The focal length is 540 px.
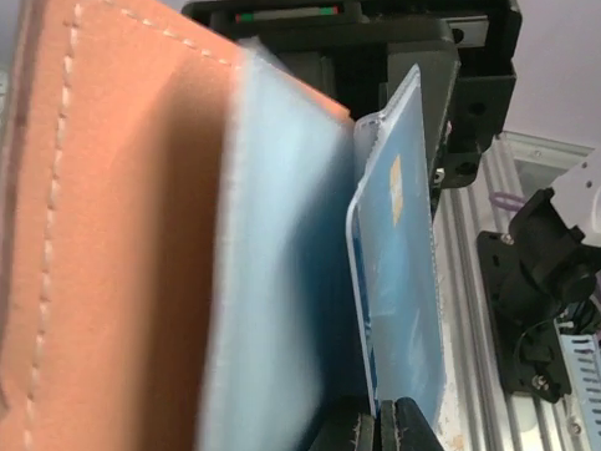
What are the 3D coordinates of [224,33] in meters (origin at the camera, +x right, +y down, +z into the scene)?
(-0.021, -0.055, 0.158)

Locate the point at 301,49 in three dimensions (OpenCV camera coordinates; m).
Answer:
(0.001, -0.048, 0.150)

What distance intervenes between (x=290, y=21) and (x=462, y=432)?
1.363 ft

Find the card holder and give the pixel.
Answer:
(112, 247)

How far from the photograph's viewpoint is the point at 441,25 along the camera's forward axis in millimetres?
146

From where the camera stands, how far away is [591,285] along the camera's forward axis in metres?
0.446

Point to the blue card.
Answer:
(401, 269)

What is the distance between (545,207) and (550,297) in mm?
85

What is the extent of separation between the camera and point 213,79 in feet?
0.274

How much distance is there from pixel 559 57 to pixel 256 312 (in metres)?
0.730

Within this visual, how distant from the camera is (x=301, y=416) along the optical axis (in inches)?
3.31

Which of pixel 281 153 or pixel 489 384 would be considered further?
pixel 489 384

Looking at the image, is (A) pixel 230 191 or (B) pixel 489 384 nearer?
(A) pixel 230 191

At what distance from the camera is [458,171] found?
189mm

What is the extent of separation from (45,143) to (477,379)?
498 mm

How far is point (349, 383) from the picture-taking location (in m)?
0.097

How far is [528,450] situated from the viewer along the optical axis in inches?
17.86

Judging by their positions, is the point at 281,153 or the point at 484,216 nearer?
the point at 281,153

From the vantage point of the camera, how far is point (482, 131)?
18.4 cm
